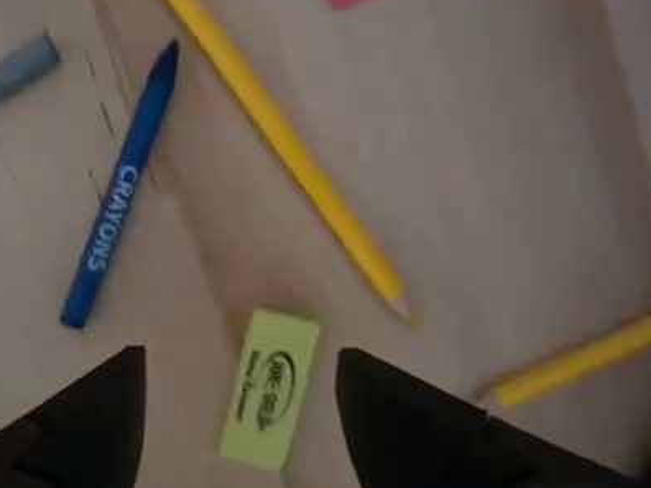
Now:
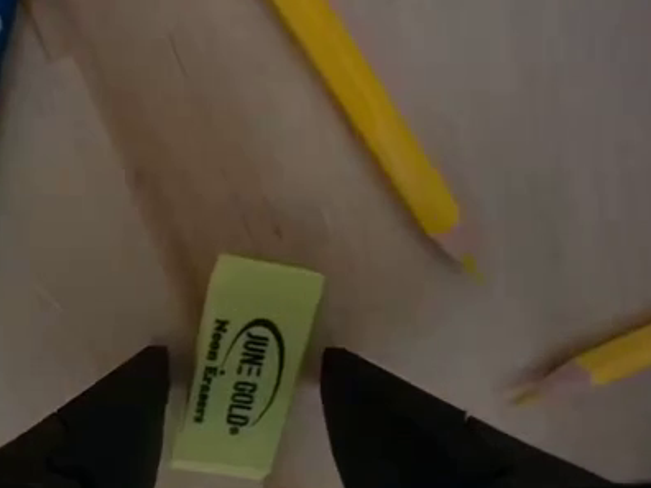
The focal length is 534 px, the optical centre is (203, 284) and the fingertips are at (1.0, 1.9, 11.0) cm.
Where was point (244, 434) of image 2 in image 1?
[268, 431]
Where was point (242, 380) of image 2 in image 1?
[268, 392]
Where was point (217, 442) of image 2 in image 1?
[250, 437]
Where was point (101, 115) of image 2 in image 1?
[185, 226]
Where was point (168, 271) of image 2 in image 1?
[223, 321]
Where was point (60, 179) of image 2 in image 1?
[158, 262]
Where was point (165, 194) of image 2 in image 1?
[222, 273]
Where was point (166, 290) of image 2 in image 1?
[221, 333]
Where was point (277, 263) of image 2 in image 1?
[291, 314]
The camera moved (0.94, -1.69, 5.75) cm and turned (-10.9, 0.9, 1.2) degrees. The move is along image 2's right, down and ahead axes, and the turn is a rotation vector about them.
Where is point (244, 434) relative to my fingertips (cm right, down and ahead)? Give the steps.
Match in image 1: (268, 431)
Lens distortion: small
Without the rotation = (268, 431) rotated by (10.9, -0.9, -1.2) degrees = (259, 325)
Parallax in y = 325 − 434 = -109 px
Pixels from centre = 325 − 284 = 41 px
Depth = (focal length × move down − pixels from centre × move ahead) ÷ parallax = (534 × (-1.69) − 41 × 5.75) ÷ (-109) = (-902.46 − 235.75) ÷ (-109) = -1138.21 ÷ (-109) = 10.4 cm
Right of the camera = (x − centre x) × depth ÷ focal length = (244 − 203) × 10.4 ÷ 534 = 0.8 cm
Down from the camera = (y − centre y) × depth ÷ focal length = (434 − 284) × 10.4 ÷ 534 = 2.9 cm
Offset = (right, down, depth) − fingertips = (0.8, 2.9, 10.4) − (1.0, 1.9, 11.0) = (-0.2, 1.0, -0.6) cm
Between the fingers? yes
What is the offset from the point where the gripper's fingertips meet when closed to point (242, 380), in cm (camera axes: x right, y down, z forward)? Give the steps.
Match in image 1: (268, 392)
Lens distortion: small
Without the rotation = (268, 392) rotated by (10.9, -0.9, -1.2) degrees = (259, 288)
Parallax in y = 288 − 380 = -92 px
Pixels from centre = 288 − 284 = 4 px
Depth = (focal length × move down − pixels from centre × move ahead) ÷ parallax = (534 × (-1.69) − 4 × 5.75) ÷ (-92) = (-902.46 − 23) ÷ (-92) = -925.46 ÷ (-92) = 10.1 cm
Right of the camera = (x − centre x) × depth ÷ focal length = (242 − 203) × 10.1 ÷ 534 = 0.7 cm
Down from the camera = (y − centre y) × depth ÷ focal length = (380 − 284) × 10.1 ÷ 534 = 1.8 cm
Offset = (right, down, depth) − fingertips = (0.7, 1.8, 10.1) − (1.0, 1.9, 11.0) = (-0.3, -0.1, -0.9) cm
Between the fingers? yes
